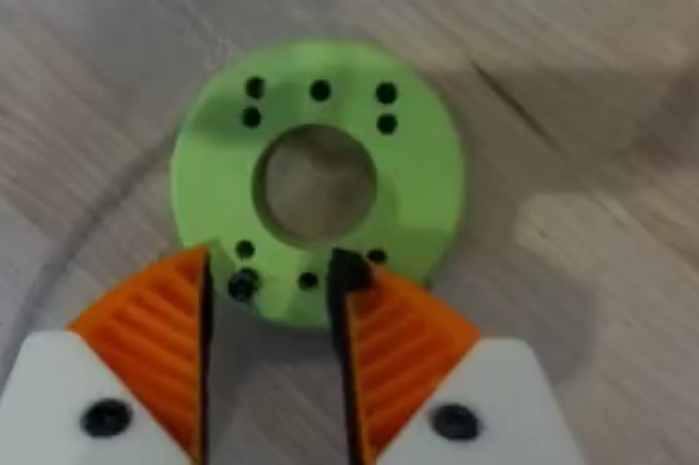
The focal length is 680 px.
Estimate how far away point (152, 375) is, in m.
0.159
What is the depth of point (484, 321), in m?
0.222
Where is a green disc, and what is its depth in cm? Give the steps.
Location: (260, 100)
Edges: (180, 239), (448, 115)
Size in the image = sqrt((448 - 180)^2 + (239 - 115)^2) = 295 px
Actual size ≈ 8.9 cm
Distance from the camera = focal length * actual size / size in the image = 680 * 8.9 / 295 = 20.5 cm
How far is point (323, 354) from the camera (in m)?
0.229
